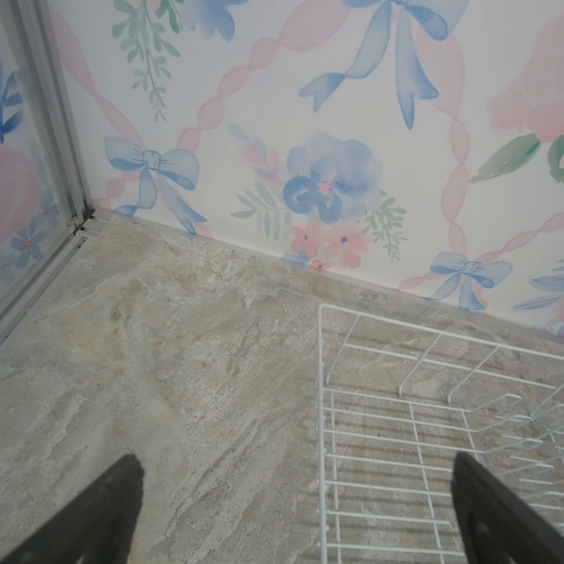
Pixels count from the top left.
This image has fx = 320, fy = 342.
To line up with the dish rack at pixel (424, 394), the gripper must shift right.
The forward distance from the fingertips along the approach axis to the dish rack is 0.289 meters.
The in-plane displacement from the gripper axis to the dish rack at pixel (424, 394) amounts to 0.193 meters to the right and 0.252 meters down.
